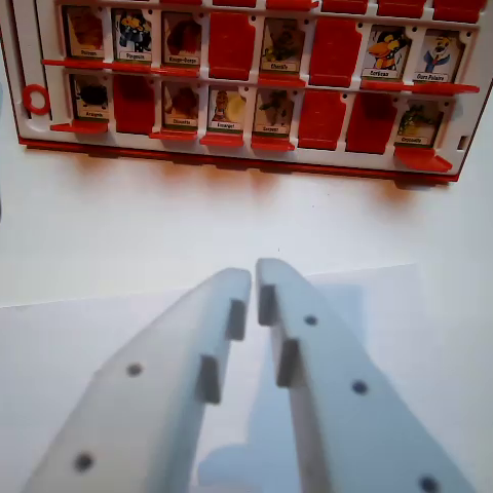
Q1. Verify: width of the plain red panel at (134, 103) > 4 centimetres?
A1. No.

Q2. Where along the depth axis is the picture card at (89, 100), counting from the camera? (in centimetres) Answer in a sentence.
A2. Measured from the camera, the picture card at (89, 100) is 24.0 centimetres away.

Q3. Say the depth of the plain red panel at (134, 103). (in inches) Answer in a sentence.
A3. The distance from the camera to the plain red panel at (134, 103) is 9.4 inches.

